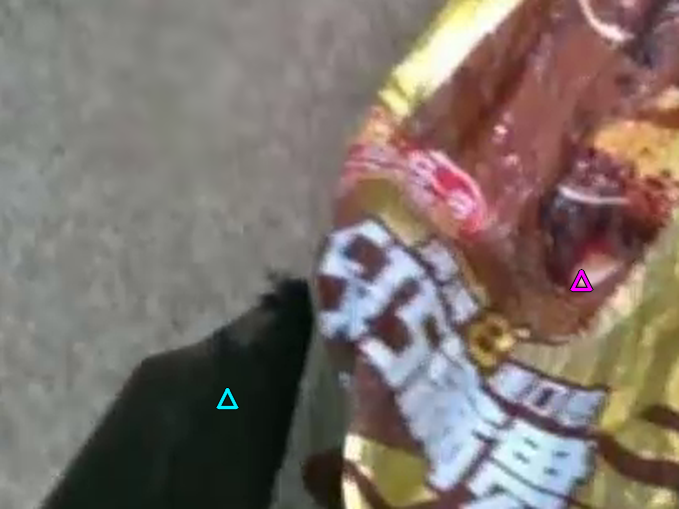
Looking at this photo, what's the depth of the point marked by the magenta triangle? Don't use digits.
one hundred twenty-nine millimetres

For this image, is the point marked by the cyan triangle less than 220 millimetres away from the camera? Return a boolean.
true

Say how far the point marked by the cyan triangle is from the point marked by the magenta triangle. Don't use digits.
fifty-eight millimetres

